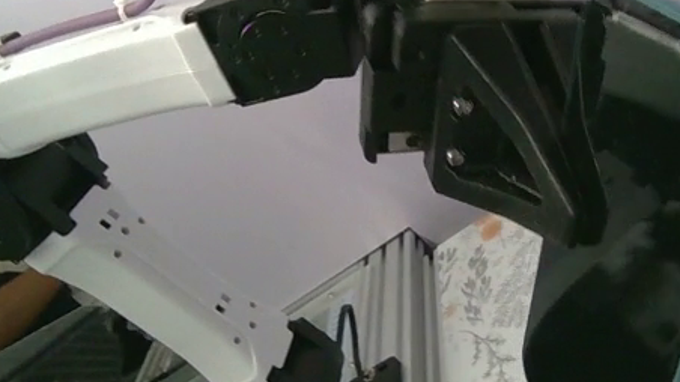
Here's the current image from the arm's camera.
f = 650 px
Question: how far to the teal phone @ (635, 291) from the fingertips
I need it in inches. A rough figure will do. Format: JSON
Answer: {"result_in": 3}

